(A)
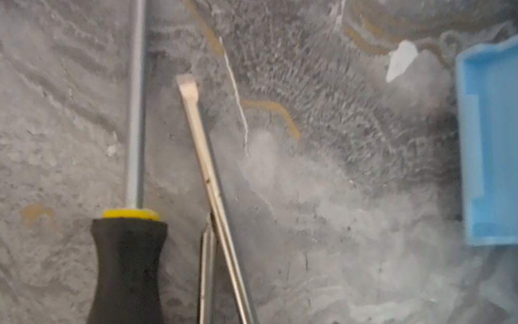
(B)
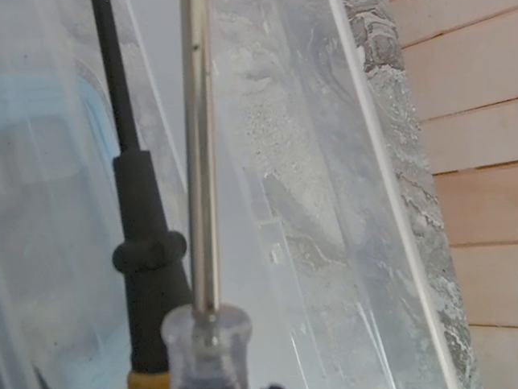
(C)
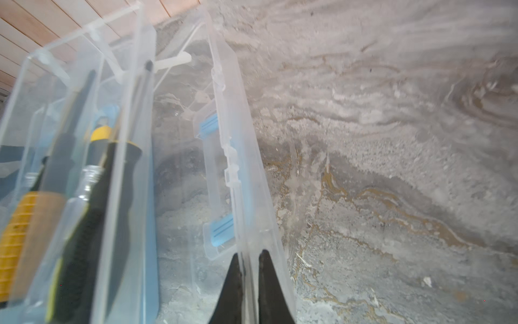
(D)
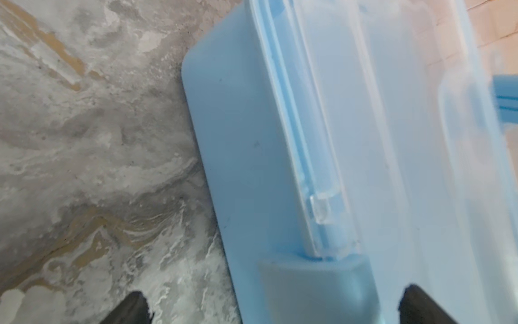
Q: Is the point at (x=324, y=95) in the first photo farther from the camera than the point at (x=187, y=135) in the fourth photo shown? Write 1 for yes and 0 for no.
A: 0
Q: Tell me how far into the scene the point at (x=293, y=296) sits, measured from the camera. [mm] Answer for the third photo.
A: 181 mm.
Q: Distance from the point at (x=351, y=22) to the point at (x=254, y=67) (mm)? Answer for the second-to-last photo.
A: 141 mm.
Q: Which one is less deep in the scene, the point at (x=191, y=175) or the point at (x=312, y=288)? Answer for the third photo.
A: The point at (x=312, y=288).
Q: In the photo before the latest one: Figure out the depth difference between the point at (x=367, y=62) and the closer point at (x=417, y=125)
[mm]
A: 36 mm.
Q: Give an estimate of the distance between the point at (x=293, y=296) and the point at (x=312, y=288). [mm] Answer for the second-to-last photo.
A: 21 mm.
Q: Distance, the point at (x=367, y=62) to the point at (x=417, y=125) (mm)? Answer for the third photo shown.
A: 92 mm.
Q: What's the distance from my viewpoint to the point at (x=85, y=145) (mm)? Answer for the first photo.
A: 107 mm.
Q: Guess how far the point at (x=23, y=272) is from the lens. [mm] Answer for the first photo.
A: 101 mm.
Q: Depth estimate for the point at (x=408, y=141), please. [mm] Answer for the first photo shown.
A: 103 mm.
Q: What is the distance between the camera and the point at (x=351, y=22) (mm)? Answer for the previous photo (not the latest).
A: 246 mm.
